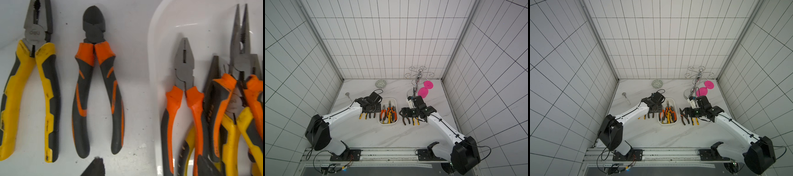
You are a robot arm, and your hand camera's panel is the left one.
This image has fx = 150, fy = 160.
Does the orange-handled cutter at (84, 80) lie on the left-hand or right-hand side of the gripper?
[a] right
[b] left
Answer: b
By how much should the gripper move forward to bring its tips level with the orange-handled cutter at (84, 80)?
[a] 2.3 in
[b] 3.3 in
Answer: b
